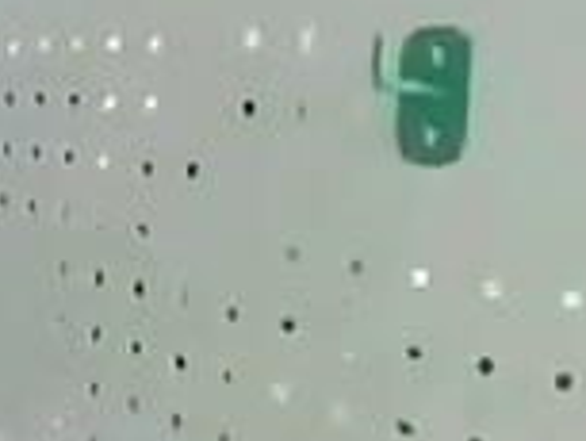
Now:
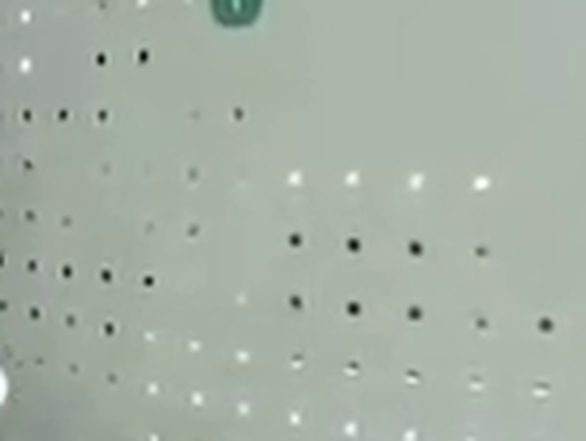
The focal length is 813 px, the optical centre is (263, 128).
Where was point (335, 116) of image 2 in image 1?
[552, 300]
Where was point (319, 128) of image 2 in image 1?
[530, 311]
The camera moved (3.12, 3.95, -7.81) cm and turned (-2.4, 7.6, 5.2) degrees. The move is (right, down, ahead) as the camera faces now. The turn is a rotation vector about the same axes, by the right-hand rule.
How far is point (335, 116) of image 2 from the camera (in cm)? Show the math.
Match in image 1: (552, 300)
Lens distortion: too large to triangulate
Estimated depth: about 31.9 cm
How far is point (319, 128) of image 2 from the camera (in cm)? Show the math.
Match in image 1: (530, 311)
Lens distortion: too large to triangulate
Estimated depth: about 32.2 cm
